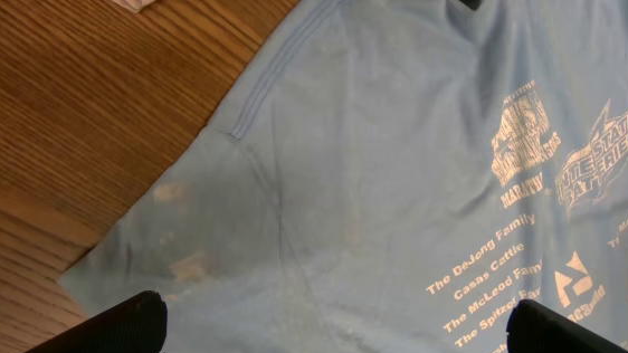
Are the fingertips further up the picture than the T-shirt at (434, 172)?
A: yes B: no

B: no

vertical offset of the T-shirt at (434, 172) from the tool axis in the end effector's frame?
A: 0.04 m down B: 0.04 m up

A: 0.04 m down

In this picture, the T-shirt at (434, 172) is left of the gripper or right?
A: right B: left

A: right

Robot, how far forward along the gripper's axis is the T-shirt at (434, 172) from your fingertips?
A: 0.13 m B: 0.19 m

B: 0.19 m

